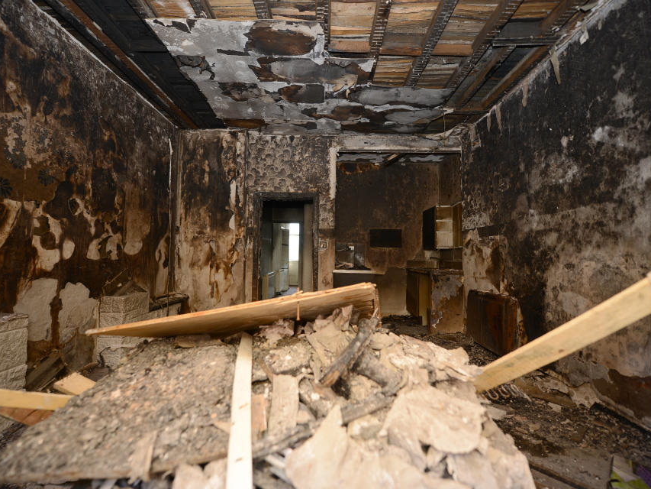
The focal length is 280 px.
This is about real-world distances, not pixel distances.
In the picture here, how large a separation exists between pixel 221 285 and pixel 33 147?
2.89m

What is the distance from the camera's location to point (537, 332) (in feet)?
9.96

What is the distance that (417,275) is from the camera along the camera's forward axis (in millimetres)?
5690

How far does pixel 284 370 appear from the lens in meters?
1.46

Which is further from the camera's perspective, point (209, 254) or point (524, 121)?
point (209, 254)

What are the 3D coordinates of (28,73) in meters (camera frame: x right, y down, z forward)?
(-2.45, -1.41, 2.35)

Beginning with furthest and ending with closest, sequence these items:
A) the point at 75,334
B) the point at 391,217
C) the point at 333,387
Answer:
the point at 391,217
the point at 75,334
the point at 333,387

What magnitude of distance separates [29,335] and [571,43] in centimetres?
546

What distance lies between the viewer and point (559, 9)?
2317 mm

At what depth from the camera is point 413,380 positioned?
4.70ft

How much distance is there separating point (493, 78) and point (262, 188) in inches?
141

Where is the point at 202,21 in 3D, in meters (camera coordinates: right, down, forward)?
(-1.08, -1.97, 2.50)

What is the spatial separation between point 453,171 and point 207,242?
16.0 ft

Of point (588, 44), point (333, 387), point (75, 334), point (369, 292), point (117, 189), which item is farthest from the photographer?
point (117, 189)

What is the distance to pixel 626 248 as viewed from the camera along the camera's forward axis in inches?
84.7

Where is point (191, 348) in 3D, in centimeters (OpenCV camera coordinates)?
(-78, 61, 166)

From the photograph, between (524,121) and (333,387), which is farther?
(524,121)

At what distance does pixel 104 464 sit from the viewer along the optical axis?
0.96 meters

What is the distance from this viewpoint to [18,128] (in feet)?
7.50

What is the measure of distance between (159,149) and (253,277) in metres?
2.43

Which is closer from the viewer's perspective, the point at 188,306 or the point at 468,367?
the point at 468,367

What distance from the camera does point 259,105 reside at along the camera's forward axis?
3.99 meters

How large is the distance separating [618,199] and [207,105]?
4638 millimetres
